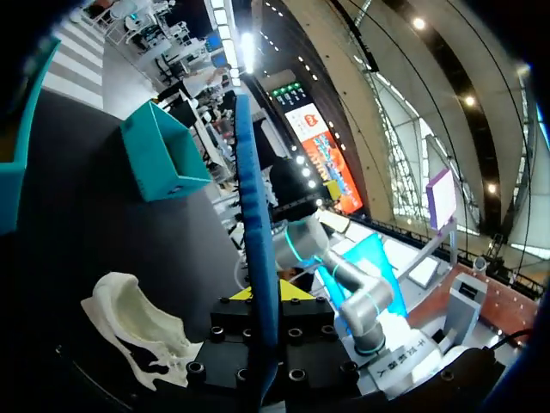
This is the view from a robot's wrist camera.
In camera coordinates, the point at 308,157 has a depth of 6.58 m.
Of the point at 180,114 and the point at 331,106, the camera is farther from the point at 331,106.
In camera coordinates, the point at 392,343 has a depth of 0.42 m.
